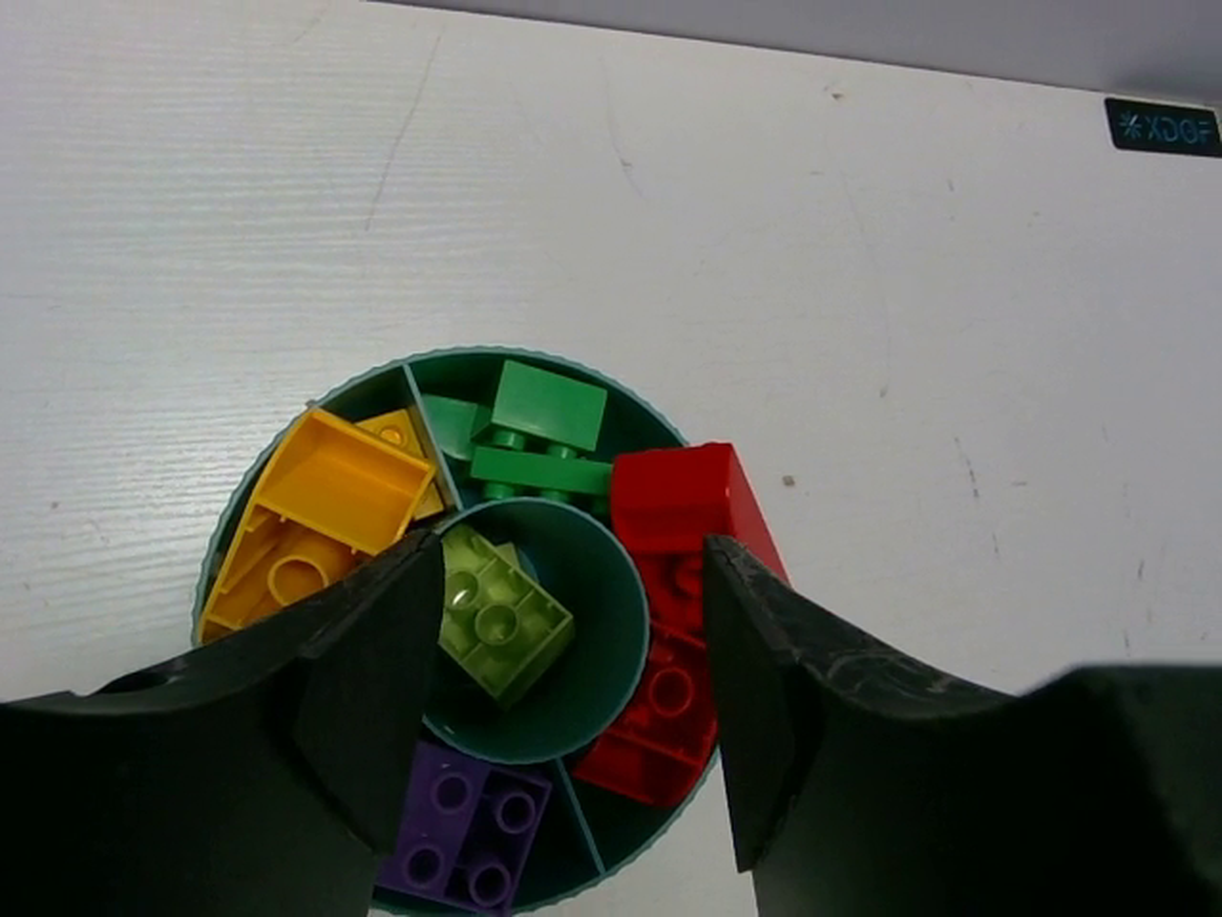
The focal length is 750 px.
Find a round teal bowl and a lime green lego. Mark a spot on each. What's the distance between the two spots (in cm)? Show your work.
Round teal bowl: at (592, 830), depth: about 20.6 cm
Lime green lego: at (506, 629), depth: about 19.0 cm
Difference in the image plane: about 6.3 cm
Depth difference = 20.6 - 19.0 = 1.6 cm
Straight-line distance = sqrt(difference in the image plane^2 + depth difference^2) = sqrt(6.3^2 + 1.6^2) = 6.5 cm
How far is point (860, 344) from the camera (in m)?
0.370
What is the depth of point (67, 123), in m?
0.263
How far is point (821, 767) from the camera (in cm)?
6.8
